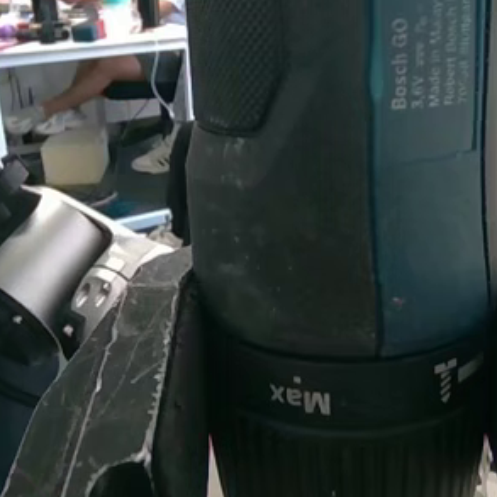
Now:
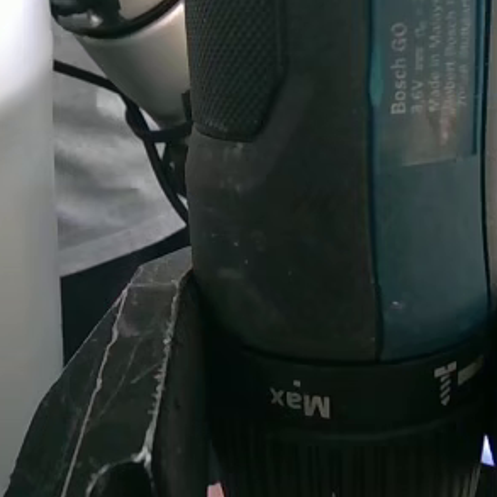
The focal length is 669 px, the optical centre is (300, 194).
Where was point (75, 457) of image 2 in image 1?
on the gripper
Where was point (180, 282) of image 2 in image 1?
on the gripper
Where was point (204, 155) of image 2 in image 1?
on the gripper
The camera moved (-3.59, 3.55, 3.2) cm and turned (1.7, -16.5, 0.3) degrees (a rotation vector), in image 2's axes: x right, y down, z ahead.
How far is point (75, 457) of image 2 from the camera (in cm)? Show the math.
Match in image 1: it moves with the camera, so can't triangulate
Depth by eye: about 5.8 cm
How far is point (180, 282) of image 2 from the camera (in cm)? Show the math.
Match in image 1: it moves with the camera, so can't triangulate
Depth by eye: about 8.0 cm
